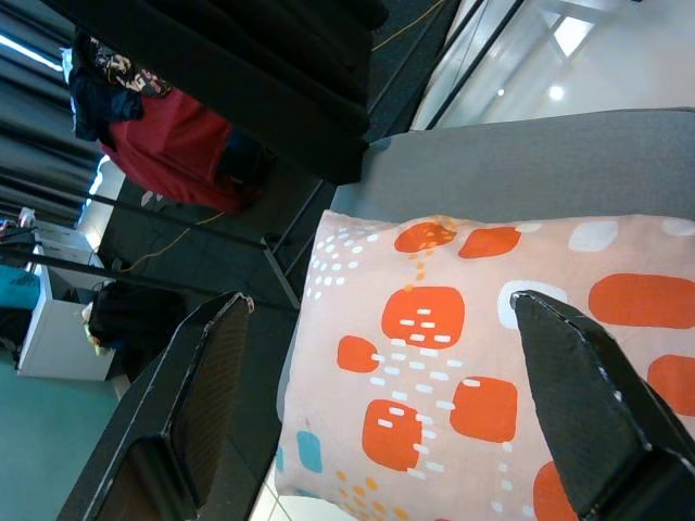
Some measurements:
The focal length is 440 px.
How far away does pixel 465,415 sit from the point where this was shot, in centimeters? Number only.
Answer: 34.2
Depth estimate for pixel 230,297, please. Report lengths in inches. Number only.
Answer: 4.0
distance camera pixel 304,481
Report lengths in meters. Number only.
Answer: 0.465
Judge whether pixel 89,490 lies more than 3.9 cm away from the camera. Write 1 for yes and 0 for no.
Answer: 1
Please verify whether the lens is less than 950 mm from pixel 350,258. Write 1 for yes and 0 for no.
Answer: 1
